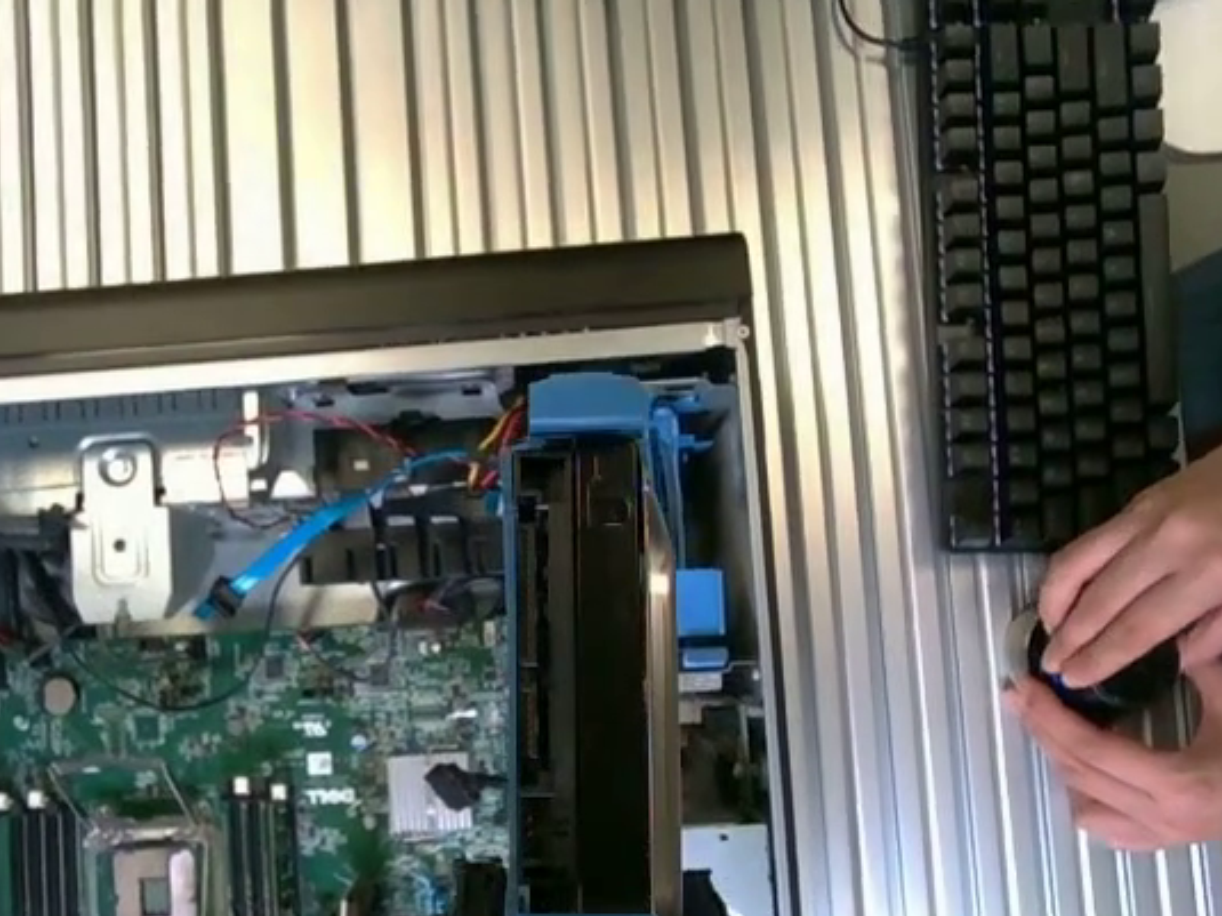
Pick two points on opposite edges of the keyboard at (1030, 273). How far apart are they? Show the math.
Real size ≈ 12.1 cm
Endpoints: (936, 278), (1169, 268)
Size in pixels = √((1169 − 936)² + (278 − 268)²) = 233 px
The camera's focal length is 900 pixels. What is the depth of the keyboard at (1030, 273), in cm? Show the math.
Depth = focal length × real size ÷ size in pixels = 900 × 12.1 ÷ 233 = 46.7 cm
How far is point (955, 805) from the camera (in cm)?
49.8
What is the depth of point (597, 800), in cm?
11.6
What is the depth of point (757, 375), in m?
0.346
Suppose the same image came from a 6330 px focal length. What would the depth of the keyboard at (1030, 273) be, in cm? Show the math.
Depth = focal length × real size ÷ size in pixels = 6330 × 12.1 ÷ 233 = 328.7 cm
